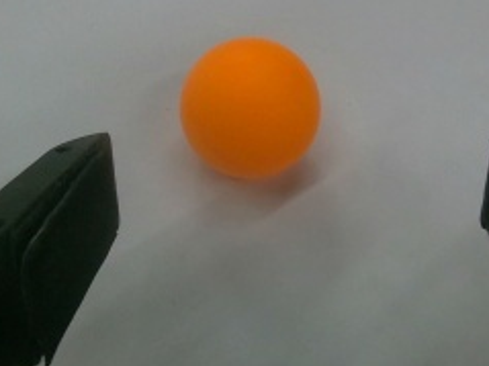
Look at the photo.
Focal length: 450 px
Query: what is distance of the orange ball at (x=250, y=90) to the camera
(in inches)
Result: 4.5 inches
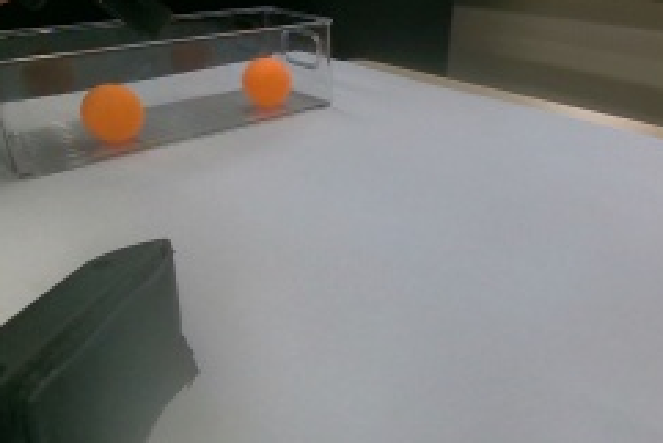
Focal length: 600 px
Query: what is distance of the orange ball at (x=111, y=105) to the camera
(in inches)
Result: 15.2 inches
